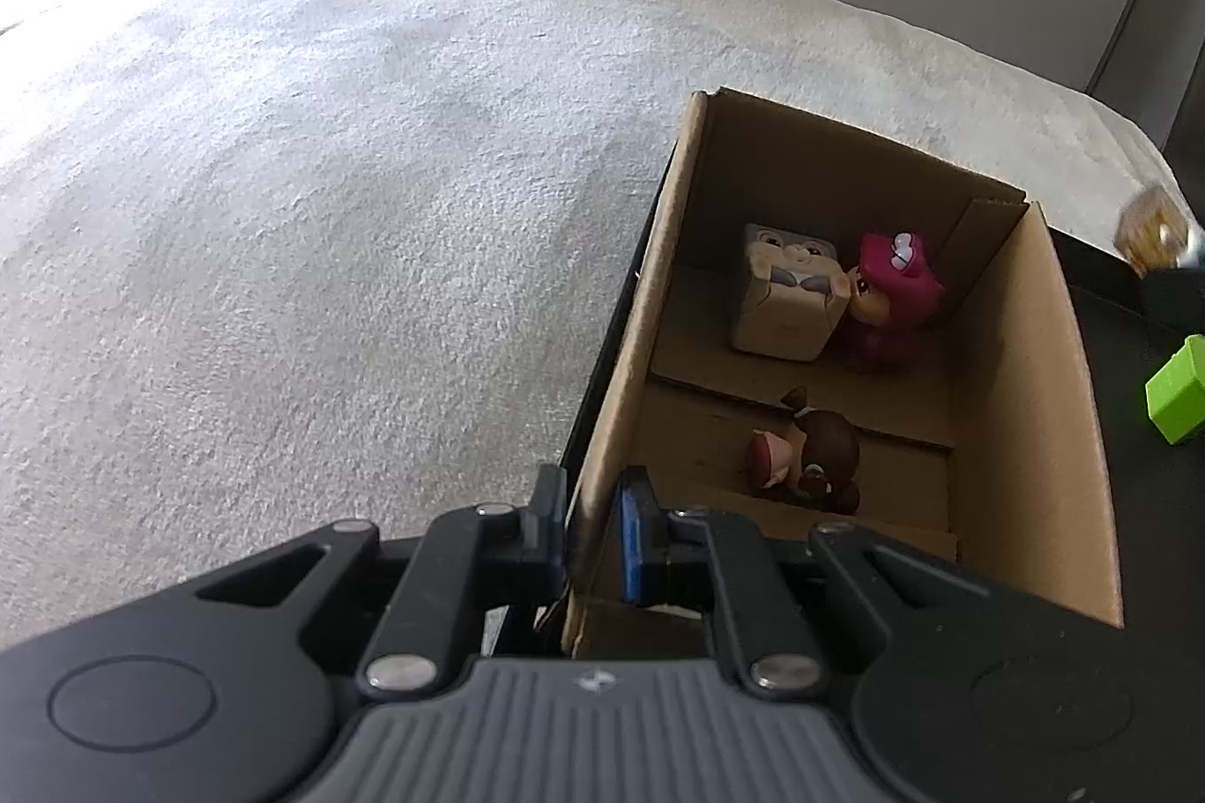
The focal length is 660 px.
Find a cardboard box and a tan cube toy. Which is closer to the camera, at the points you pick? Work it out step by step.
Cardboard box: pixel (981, 442), depth ~ 22.7 cm
Tan cube toy: pixel (795, 290), depth ~ 25.0 cm
Depths: 22.7 < 25.0
Closer to the camera: cardboard box
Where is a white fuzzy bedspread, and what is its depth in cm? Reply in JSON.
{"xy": [266, 226], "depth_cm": 31.6}
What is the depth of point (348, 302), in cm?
28.8
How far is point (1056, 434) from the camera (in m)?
0.176
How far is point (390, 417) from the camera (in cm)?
25.3
